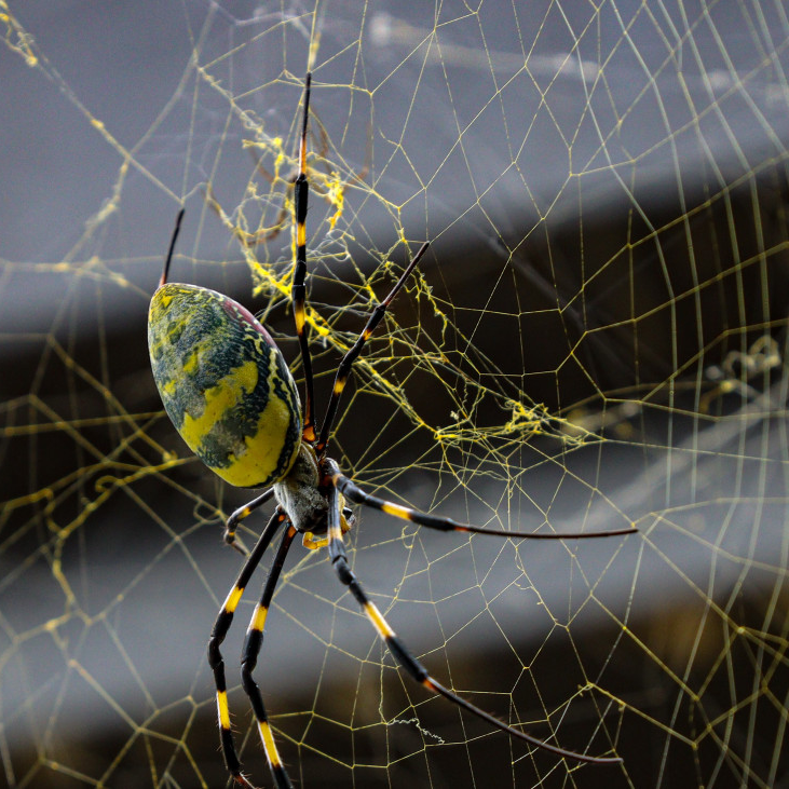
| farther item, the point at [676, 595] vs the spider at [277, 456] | the point at [676, 595] |
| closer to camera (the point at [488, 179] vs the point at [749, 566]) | the point at [488, 179] |
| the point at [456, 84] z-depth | 10.4 centimetres |
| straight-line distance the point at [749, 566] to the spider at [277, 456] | 8.4 centimetres |
